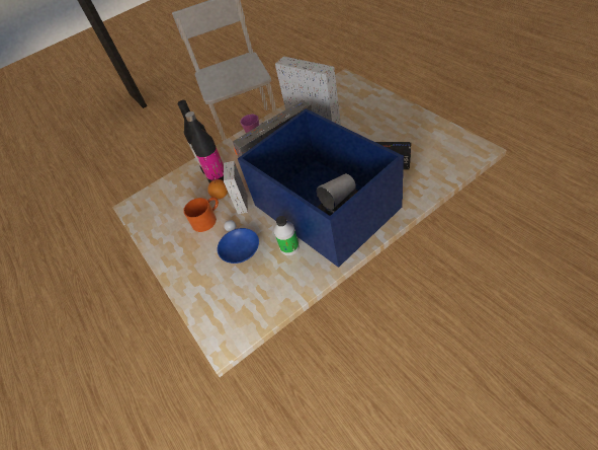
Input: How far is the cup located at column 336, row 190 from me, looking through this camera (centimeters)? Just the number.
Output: 122
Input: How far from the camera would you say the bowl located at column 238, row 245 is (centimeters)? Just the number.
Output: 136
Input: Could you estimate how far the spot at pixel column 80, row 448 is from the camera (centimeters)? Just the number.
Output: 183
